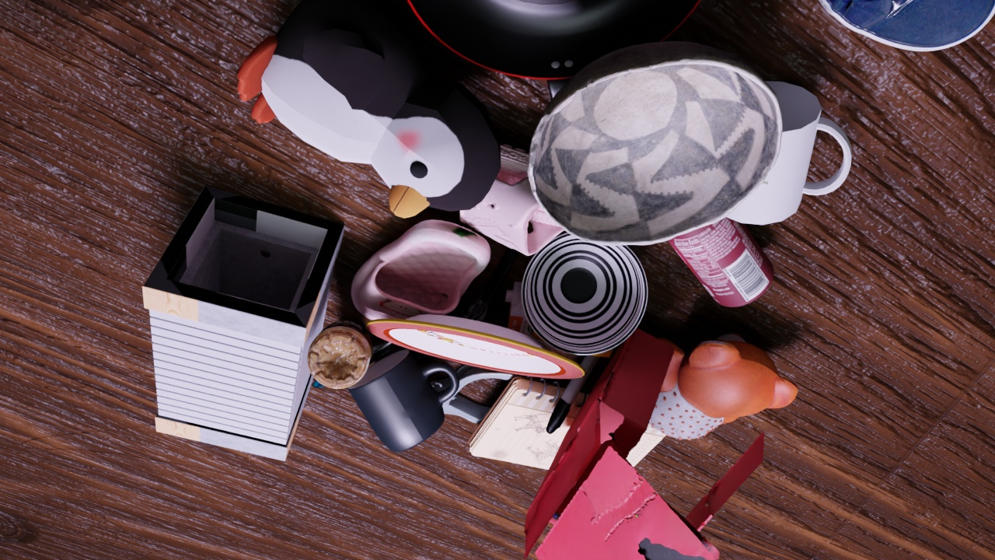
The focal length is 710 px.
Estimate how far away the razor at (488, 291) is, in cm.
76.0
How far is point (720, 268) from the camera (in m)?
0.634
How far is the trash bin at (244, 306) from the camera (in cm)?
75.8
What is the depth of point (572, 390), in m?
0.818
